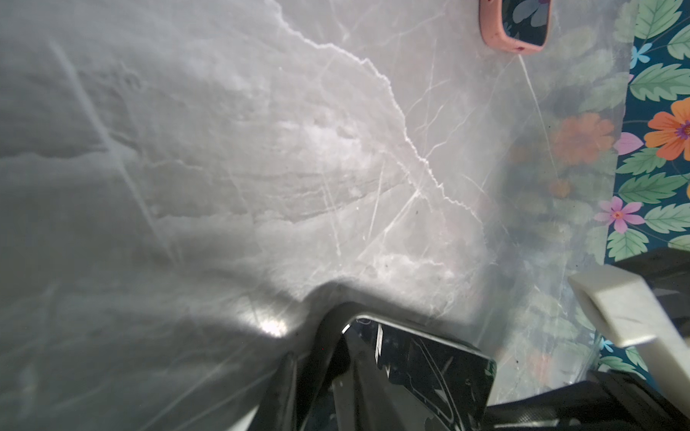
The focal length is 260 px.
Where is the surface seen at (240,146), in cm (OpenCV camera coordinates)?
(-3.2, -2.0, 7.6)

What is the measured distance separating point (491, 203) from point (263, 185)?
6.53 inches

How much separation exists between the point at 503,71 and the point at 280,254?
183 millimetres

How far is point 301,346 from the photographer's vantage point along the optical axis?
0.098 m

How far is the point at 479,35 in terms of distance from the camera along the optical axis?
0.504 feet

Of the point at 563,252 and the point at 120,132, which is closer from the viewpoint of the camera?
the point at 120,132

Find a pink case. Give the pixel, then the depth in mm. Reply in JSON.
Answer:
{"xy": [492, 34], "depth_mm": 150}

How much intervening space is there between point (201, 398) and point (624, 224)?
0.709 metres

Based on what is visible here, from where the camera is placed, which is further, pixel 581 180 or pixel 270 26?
pixel 581 180

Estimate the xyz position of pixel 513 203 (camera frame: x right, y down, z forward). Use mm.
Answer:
(131, -9, 210)

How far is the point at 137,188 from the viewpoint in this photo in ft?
0.201

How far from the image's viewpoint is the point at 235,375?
0.270 feet

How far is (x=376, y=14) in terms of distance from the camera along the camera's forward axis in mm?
104

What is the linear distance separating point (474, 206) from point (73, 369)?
19.2 cm

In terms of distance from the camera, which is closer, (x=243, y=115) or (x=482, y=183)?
(x=243, y=115)

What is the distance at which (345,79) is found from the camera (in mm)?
98

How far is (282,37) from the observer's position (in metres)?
0.081

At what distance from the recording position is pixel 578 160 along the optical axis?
31.1 centimetres
